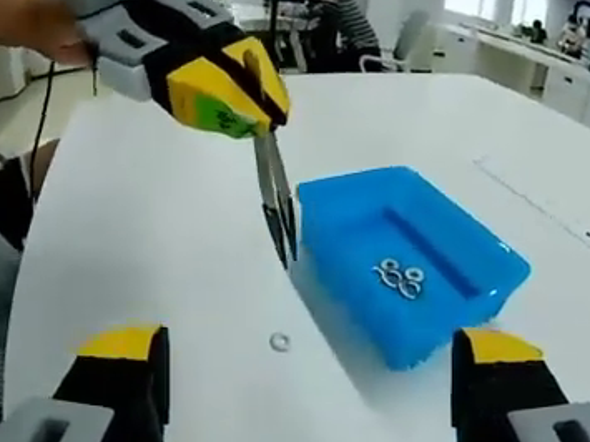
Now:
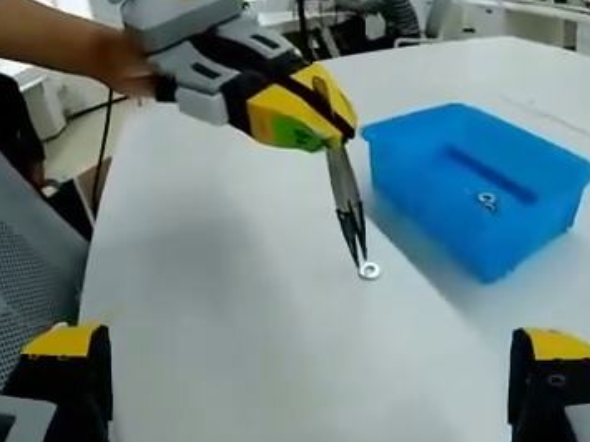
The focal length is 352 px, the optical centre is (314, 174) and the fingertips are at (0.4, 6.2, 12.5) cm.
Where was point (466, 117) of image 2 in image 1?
[408, 183]
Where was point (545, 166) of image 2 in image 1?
[480, 255]
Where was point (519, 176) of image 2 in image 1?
[452, 256]
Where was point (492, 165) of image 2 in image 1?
[428, 237]
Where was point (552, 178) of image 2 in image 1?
[485, 268]
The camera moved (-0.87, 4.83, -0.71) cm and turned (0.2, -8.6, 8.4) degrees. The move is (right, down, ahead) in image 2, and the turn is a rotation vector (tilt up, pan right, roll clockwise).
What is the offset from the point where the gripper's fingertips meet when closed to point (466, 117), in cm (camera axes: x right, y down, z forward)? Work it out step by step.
Match in image 1: (408, 183)
Lens distortion: too large to triangulate
Estimated depth ≈ 31.9 cm
Right of the camera ≈ 14.8 cm
Down from the camera ≈ -5.6 cm
Offset = (right, down, depth) - fingertips = (14.8, -5.6, 31.9) - (0.4, 6.2, 12.5) = (14.4, -11.8, 19.4) cm
Between the fingers? no
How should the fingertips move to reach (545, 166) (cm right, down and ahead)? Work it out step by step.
Match in image 1: (480, 255)
Lens distortion: too large to triangulate
Estimated depth ≈ 24.1 cm
Right of the camera ≈ 18.8 cm
Down from the camera ≈ -0.6 cm
Offset = (right, down, depth) - fingertips = (18.8, -0.6, 24.1) - (0.4, 6.2, 12.5) = (18.4, -6.8, 11.6) cm
Between the fingers? no
